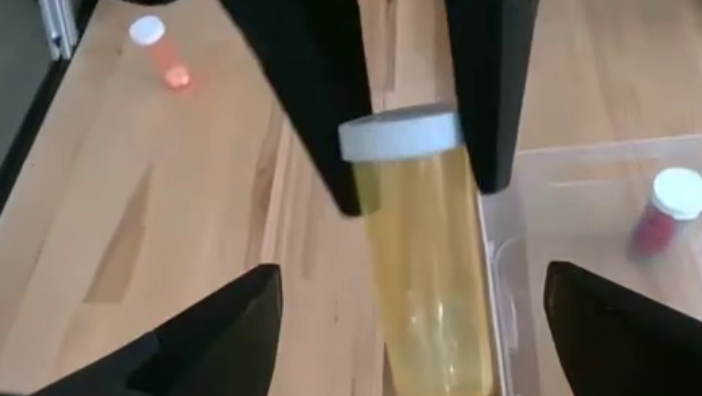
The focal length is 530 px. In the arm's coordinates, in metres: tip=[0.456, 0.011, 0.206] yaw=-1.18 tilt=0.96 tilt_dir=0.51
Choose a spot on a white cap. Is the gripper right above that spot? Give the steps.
White cap: pixel (404, 133)
Spot straight below the gripper: (421, 281)
Error right in the picture ≈ -0.001 m
Error up in the picture ≈ 0.020 m
Picture right, in the arm's axes = (cos(yaw), sin(yaw)) = (cos(-1.18), sin(-1.18)) = (0.381, -0.925)
Picture up, in the arm's axes = (-sin(yaw), cos(yaw)) = (0.925, 0.381)
Move = error right × picture right + error up × picture up = -0.001 × (0.381, -0.925) + 0.020 × (0.925, 0.381) = (0.018, 0.009) m
Target = tip + move = (0.456, 0.011) + (0.018, 0.009) = (0.474, 0.020) m
Length of the move = √(0.018² + 0.009²) = 0.02012 m
Lined up (within 0.02 m)? 0.02012 ≥ 0.02, so no
